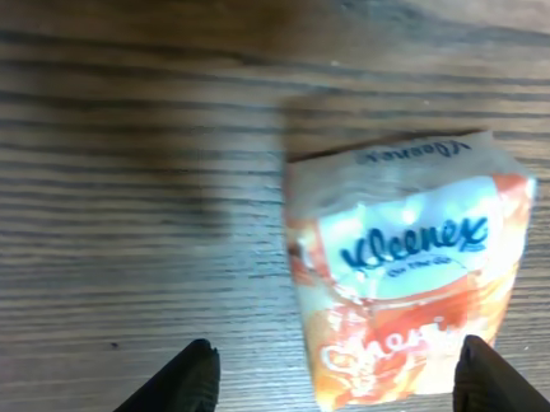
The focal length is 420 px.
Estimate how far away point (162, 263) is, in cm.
11.4
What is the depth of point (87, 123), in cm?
8.9
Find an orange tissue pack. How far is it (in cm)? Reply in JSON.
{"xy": [408, 209], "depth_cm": 8.1}
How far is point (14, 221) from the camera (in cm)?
10.1
